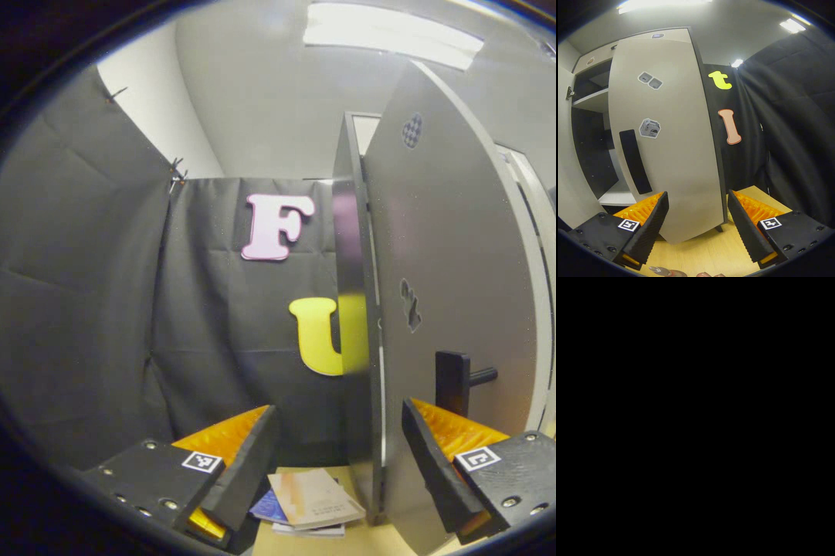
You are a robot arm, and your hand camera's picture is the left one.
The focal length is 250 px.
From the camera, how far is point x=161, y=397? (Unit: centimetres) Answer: 68.6 centimetres
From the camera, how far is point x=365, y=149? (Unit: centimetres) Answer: 38.6 centimetres
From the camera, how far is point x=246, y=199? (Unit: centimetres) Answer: 100.3 centimetres
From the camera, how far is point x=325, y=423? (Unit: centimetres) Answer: 70.6 centimetres
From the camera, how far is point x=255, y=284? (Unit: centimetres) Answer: 87.5 centimetres
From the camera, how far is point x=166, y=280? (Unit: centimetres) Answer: 85.5 centimetres
